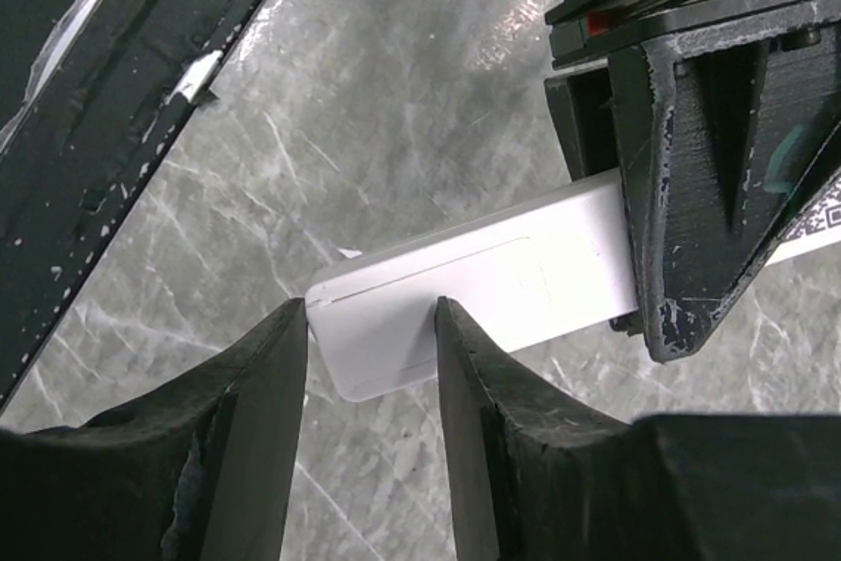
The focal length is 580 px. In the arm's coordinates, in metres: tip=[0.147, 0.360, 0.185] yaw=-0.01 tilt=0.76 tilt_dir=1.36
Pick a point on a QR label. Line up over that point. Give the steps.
QR label: at (828, 215)
Spot straight below the gripper: (371, 314)
Gap right in the image ≈ 0.118 m
Gap up in the image ≈ 0.025 m
Image right, in the arm's axes = (cos(yaw), sin(yaw)) = (cos(-0.01), sin(-0.01)) = (1.000, -0.010)
Image up, in the arm's axes = (-sin(yaw), cos(yaw)) = (0.010, 1.000)
Move = gap right × image right + gap up × image up = 0.118 × (1.000, -0.010) + 0.025 × (0.010, 1.000) = (0.118, 0.024) m
New position = tip + move = (0.147, 0.360) + (0.118, 0.024) = (0.265, 0.384) m
Length of the move = √(0.118² + 0.024²) = 0.120 m
Lined up before moving (within 0.02 m)? 0.120 ≥ 0.02, so no
